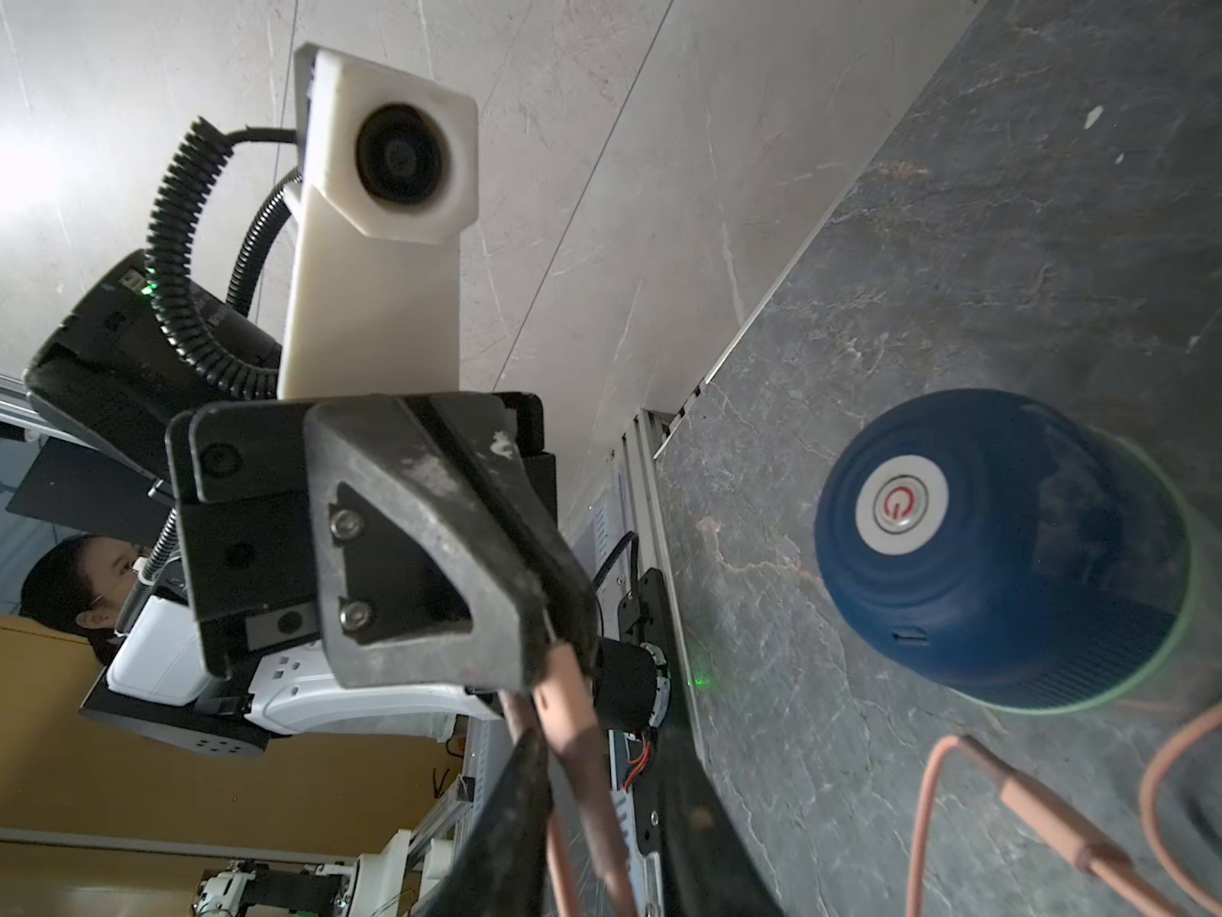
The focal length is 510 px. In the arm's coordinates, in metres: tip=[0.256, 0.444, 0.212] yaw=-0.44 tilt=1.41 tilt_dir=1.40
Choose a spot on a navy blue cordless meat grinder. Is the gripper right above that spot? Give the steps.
Navy blue cordless meat grinder: pixel (997, 548)
Going straight down, the gripper lands at: (1131, 875)
Offset right in the picture ≈ 0.049 m (measured in the arm's xy plane; from this camera angle, the point appears left of the landing spot)
Offset up in the picture ≈ 0.047 m
Picture right, in the arm's axes = (cos(yaw), sin(yaw)) = (cos(-0.44), sin(-0.44)) = (0.905, -0.426)
Picture up, in the arm's axes = (-sin(yaw), cos(yaw)) = (0.426, 0.905)
Move = offset right × picture right + offset up × picture up = 0.049 × (0.905, -0.426) + 0.047 × (0.426, 0.905) = (0.064, 0.022) m
New position = tip + move = (0.256, 0.444) + (0.064, 0.022) = (0.320, 0.466) m
Distance to move = √(0.064² + 0.022²) = 0.068 m
Lined up (within 0.02 m)? 0.068 ≥ 0.02, so no
